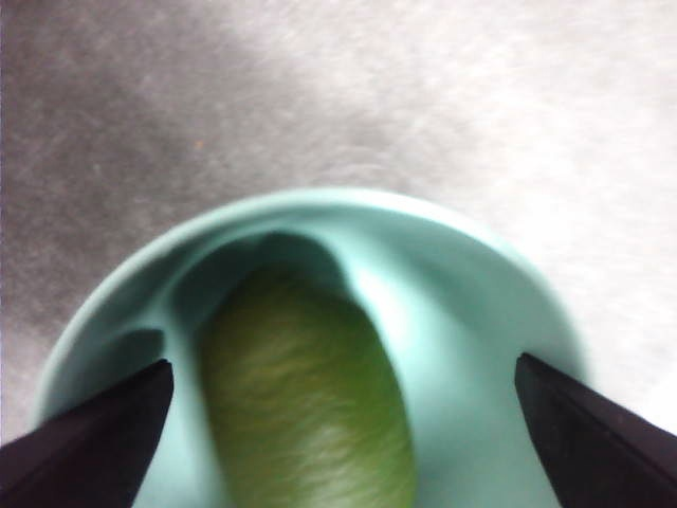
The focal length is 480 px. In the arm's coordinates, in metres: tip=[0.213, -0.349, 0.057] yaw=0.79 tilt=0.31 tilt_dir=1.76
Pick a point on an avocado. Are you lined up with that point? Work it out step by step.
Avocado: pixel (308, 414)
Where the gripper would land: (350, 369)
Offset right in the picture ≈ -0.012 m
Offset up in the picture ≈ -0.006 m
Picture right, in the arm's axes = (cos(yaw), sin(yaw)) = (cos(0.79), sin(0.79)) = (0.704, 0.710)
Picture up, in the arm's axes = (-sin(yaw), cos(yaw)) = (-0.710, 0.704)
Move = offset right × picture right + offset up × picture up = -0.012 × (0.704, 0.710) + (-0.006) × (-0.710, 0.704) = (-0.004, -0.013) m
Goal = tip + move = (0.213, -0.349) + (-0.004, -0.013) = (0.209, -0.362) m
Length of the move = √((-0.004)² + (-0.013)²) = 0.014 m
Lined up (within 0.02 m)? 0.014 < 0.02, so yes
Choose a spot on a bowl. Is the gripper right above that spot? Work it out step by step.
Bowl: pixel (465, 319)
Where the gripper would land: (350, 369)
Offset right in the picture ≈ 0.040 m
Offset up in the picture ≈ 0.007 m
Picture right, in the arm's axes = (cos(yaw), sin(yaw)) = (cos(0.79), sin(0.79)) = (0.704, 0.710)
Picture up, in the arm's axes = (-sin(yaw), cos(yaw)) = (-0.710, 0.704)
Move = offset right × picture right + offset up × picture up = 0.040 × (0.704, 0.710) + 0.007 × (-0.710, 0.704) = (0.023, 0.033) m
Goal = tip + move = (0.213, -0.349) + (0.023, 0.033) = (0.236, -0.316) m
Length of the move = √(0.023² + 0.033²) = 0.040 m
Lined up (within 0.02 m)? 0.040 ≥ 0.02, so no
